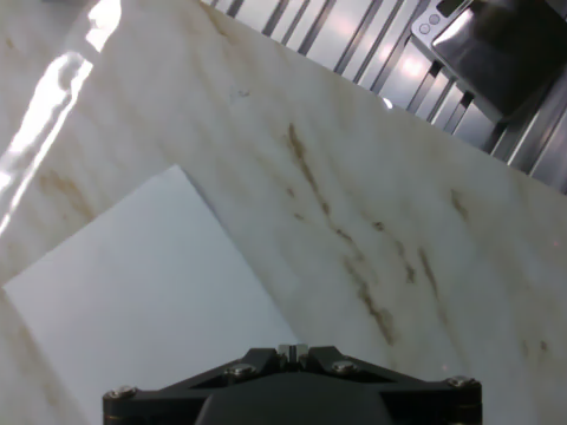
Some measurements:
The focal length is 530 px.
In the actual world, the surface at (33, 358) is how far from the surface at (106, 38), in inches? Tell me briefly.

That's roughly 12.8 in.

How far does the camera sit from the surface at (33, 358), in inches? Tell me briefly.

I'd say 21.3 in.

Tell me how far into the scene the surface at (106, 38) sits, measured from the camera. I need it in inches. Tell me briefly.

About 21.3 in.

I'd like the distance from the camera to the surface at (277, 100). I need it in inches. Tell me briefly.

20.6 in.

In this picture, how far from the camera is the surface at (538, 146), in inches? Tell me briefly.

The camera is 19.6 in from the surface at (538, 146).

